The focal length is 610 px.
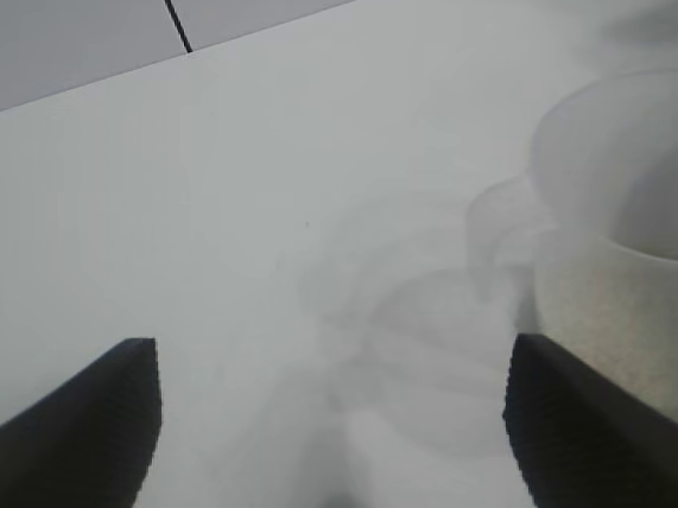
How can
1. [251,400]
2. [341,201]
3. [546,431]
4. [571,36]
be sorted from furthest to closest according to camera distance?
[571,36], [341,201], [251,400], [546,431]

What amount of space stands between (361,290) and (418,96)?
129 millimetres

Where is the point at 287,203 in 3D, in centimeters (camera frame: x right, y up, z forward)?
(-2.3, 2.3, 27.8)

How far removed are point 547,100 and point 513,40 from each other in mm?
60

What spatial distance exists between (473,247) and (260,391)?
0.097 m

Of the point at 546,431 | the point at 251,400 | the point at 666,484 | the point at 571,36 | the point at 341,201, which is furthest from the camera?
the point at 571,36

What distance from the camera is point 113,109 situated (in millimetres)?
366

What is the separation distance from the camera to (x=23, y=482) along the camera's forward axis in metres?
0.074

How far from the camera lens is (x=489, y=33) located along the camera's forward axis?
0.345m

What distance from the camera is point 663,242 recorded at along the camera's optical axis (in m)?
0.215

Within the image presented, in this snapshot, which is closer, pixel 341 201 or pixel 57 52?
pixel 341 201

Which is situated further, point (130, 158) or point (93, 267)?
point (130, 158)

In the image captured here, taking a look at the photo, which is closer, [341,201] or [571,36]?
[341,201]

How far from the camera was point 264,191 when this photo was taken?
0.942 ft

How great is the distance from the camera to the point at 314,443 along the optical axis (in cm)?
19.8

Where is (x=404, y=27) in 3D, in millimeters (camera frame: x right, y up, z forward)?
(39, 137, 367)

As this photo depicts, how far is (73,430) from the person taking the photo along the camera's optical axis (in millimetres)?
88

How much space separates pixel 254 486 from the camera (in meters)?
0.193

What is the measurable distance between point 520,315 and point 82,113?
0.288 metres

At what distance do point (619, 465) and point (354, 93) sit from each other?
275 millimetres

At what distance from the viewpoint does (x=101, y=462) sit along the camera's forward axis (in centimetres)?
9.7

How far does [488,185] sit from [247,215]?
4.22 inches

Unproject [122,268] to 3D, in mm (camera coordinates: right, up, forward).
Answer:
(-94, -6, 269)
